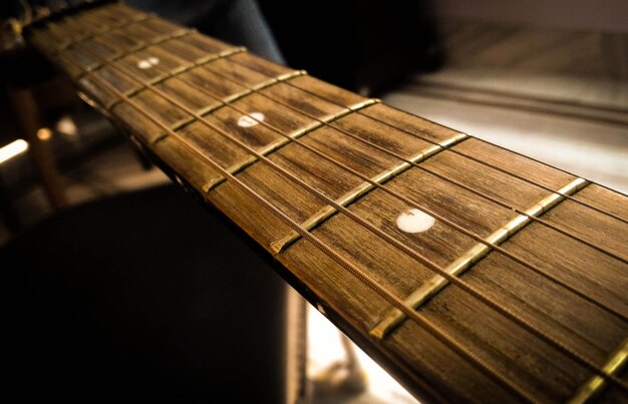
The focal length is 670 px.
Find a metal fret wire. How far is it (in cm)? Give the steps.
Pixel: (106, 30)
Opposite edges: (60, 48), (149, 15)
Size in the image = sqrt((149 - 60)^2 + (48 - 15)^2) = 95 px
Physical size: about 3.7 cm
Distance from the camera = focal length * physical size / size in the image = 670 * 3.7 / 95 = 26.1 cm
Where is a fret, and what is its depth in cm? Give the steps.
Pixel: (473, 257)
Opposite edges: (370, 333), (581, 178)
Size in the image = sqrt((581 - 370)^2 + (333 - 178)^2) = 262 px
Physical size: about 4.4 cm
Distance from the camera = focal length * physical size / size in the image = 670 * 4.4 / 262 = 11.3 cm
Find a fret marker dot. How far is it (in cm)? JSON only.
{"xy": [414, 221], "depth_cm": 12.4}
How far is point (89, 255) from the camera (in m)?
0.210
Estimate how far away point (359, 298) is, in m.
0.111
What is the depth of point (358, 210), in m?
0.129
